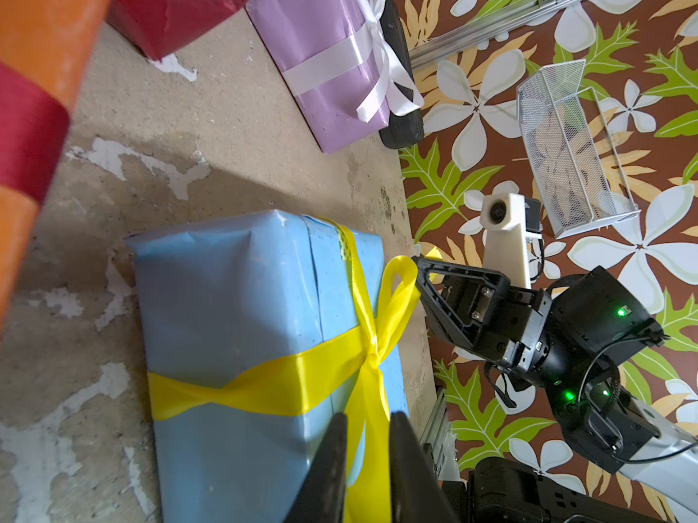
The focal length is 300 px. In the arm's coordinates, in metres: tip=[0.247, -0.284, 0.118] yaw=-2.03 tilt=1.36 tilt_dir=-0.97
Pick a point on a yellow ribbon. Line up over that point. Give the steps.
Yellow ribbon: at (289, 385)
Going straight down, the gripper lands at: (265, 433)
Error right in the picture: about -0.007 m (measured parallel to the ground, though from here the point appears right of the landing spot)
Error up in the picture: about 0.013 m
Picture right, in the arm's axes = (cos(yaw), sin(yaw)) = (cos(-2.03), sin(-2.03)) = (-0.443, -0.896)
Picture up, in the arm's axes = (-sin(yaw), cos(yaw)) = (0.896, -0.443)
Move = error right * picture right + error up * picture up = -0.007 * (-0.443, -0.896) + 0.013 * (0.896, -0.443) = (0.015, 0.001) m
Goal = tip + move = (0.247, -0.284) + (0.015, 0.001) = (0.262, -0.283) m
Length of the move = sqrt(0.015^2 + 0.001^2) = 0.015 m
Lined up before moving (within 0.02 m)? 0.015 < 0.02, so yes
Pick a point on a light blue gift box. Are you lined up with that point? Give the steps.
Light blue gift box: at (244, 287)
Going straight down, the gripper lands at: (265, 433)
Error right in the picture: about -0.027 m
Error up in the picture: about 0.043 m
Picture right, in the arm's axes = (cos(yaw), sin(yaw)) = (cos(-2.03), sin(-2.03)) = (-0.443, -0.896)
Picture up, in the arm's axes = (-sin(yaw), cos(yaw)) = (0.896, -0.443)
Move = error right * picture right + error up * picture up = -0.027 * (-0.443, -0.896) + 0.043 * (0.896, -0.443) = (0.050, 0.005) m
Goal = tip + move = (0.247, -0.284) + (0.050, 0.005) = (0.297, -0.279) m
Length of the move = sqrt(0.050^2 + 0.005^2) = 0.050 m
Lined up (within 0.02 m)? 0.050 >= 0.02, so no
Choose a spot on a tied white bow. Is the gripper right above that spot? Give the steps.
Tied white bow: at (349, 53)
Going straight down, the gripper lands at: (265, 433)
Error right in the picture: about 0.017 m
Error up in the picture: about 0.270 m
Picture right, in the arm's axes = (cos(yaw), sin(yaw)) = (cos(-2.03), sin(-2.03)) = (-0.443, -0.896)
Picture up, in the arm's axes = (-sin(yaw), cos(yaw)) = (0.896, -0.443)
Move = error right * picture right + error up * picture up = 0.017 * (-0.443, -0.896) + 0.270 * (0.896, -0.443) = (0.234, -0.135) m
Goal = tip + move = (0.247, -0.284) + (0.234, -0.135) = (0.481, -0.419) m
Length of the move = sqrt(0.234^2 + (-0.135)^2) = 0.270 m
Lined up (within 0.02 m)? 0.270 >= 0.02, so no
